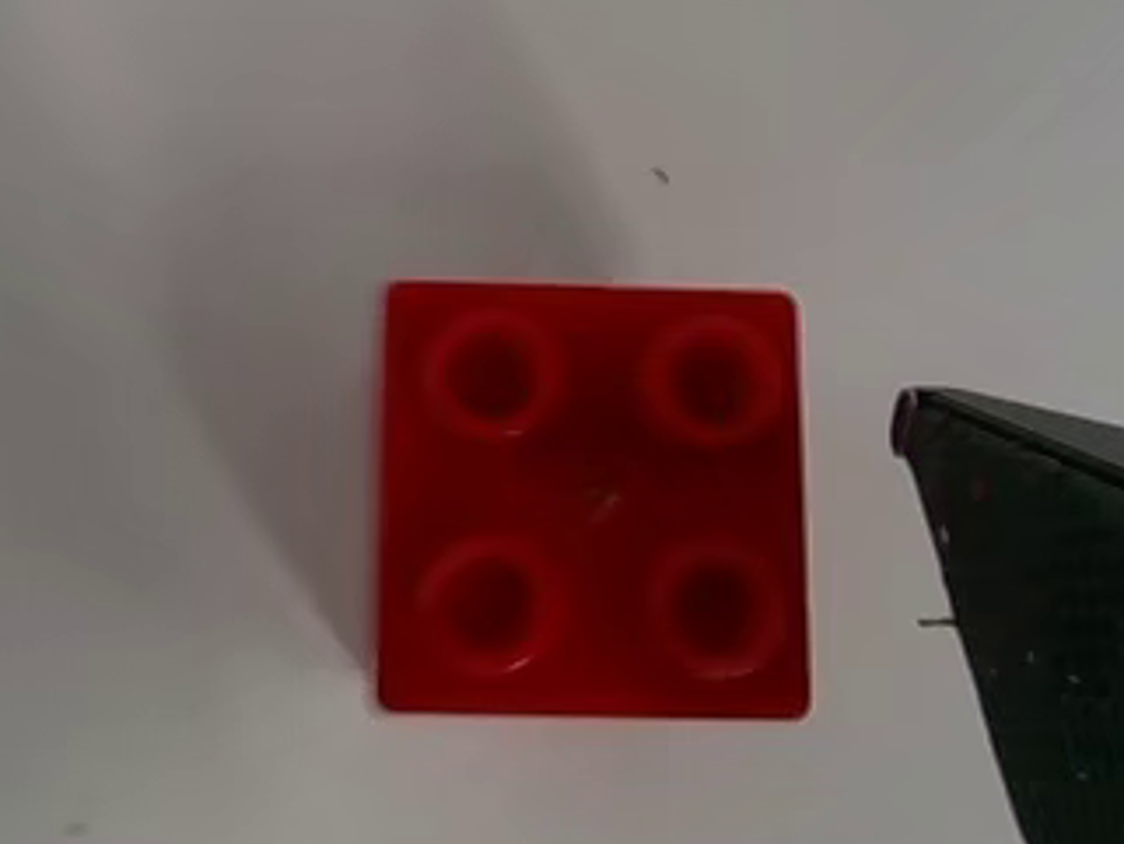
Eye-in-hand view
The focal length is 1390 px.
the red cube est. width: 3.2 cm
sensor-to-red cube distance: 10.3 cm
